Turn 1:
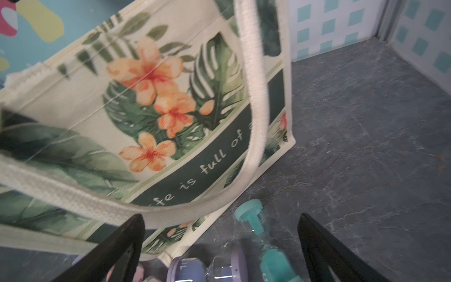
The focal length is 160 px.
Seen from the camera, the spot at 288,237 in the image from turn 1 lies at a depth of 21.9 cm.
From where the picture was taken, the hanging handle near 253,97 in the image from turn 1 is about 14.1 cm away.
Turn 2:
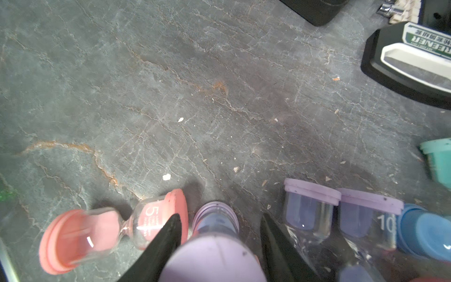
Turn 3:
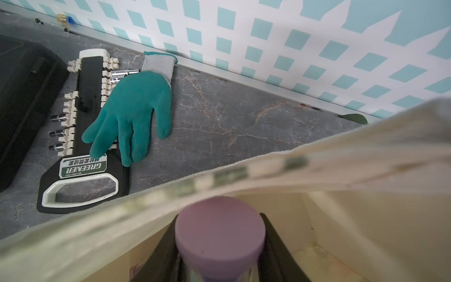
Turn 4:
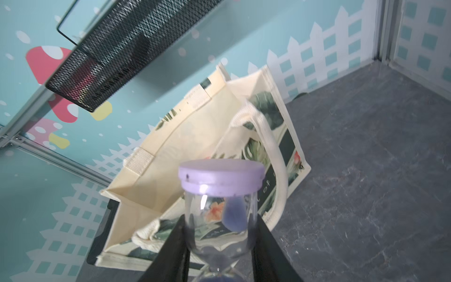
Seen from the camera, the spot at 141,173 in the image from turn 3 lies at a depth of 27.0 cm.
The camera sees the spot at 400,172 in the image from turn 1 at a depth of 21.8 cm.
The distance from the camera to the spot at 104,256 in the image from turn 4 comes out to 16.6 cm.
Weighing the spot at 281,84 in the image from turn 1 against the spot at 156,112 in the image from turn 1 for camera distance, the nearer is the spot at 156,112 in the image from turn 1.
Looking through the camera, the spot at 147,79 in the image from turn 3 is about 28.9 cm away.
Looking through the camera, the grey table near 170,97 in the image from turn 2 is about 18.5 cm away.
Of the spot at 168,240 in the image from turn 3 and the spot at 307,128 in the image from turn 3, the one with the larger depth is the spot at 307,128 in the image from turn 3.
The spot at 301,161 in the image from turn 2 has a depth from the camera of 16.7 cm.
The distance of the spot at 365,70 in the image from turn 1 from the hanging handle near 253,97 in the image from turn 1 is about 35.4 cm.
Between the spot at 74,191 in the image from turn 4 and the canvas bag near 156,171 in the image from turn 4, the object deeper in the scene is the spot at 74,191 in the image from turn 4.
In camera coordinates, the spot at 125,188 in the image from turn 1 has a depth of 15.2 cm.
